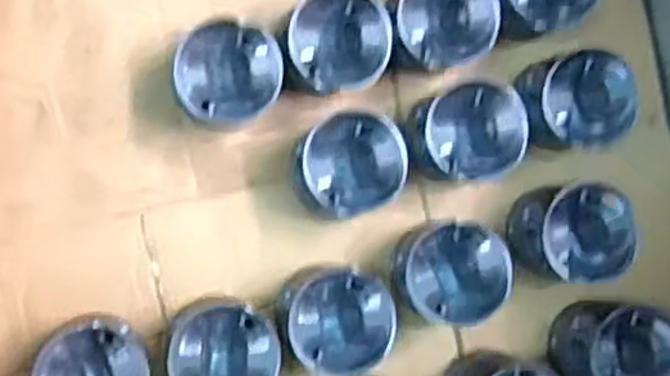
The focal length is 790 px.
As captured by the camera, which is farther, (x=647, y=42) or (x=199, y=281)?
(x=647, y=42)

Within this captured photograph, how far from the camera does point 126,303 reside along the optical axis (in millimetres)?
672

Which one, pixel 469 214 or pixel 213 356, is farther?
pixel 469 214

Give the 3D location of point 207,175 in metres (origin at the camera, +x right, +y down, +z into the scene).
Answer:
(-0.115, -0.011, 0.702)

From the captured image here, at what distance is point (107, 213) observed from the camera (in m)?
0.677

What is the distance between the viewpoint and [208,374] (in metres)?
0.658

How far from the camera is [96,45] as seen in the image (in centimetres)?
67.3

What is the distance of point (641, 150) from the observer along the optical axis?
80.6cm

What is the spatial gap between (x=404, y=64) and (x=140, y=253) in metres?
0.290

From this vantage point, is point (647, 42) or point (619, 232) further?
point (647, 42)

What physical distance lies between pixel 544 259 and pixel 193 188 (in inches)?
12.19

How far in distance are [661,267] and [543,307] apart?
5.66 inches

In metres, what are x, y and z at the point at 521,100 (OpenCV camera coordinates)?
(0.160, -0.075, 0.690)

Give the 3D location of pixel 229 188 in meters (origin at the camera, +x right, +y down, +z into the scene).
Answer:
(-0.095, 0.000, 0.705)

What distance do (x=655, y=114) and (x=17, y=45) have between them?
0.604 m

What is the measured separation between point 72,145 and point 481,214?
37.8cm

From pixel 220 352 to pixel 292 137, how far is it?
0.649 feet

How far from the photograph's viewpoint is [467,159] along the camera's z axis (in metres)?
0.709

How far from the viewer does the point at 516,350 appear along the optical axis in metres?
0.750

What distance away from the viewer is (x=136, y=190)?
0.684m

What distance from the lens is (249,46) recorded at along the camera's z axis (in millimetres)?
645
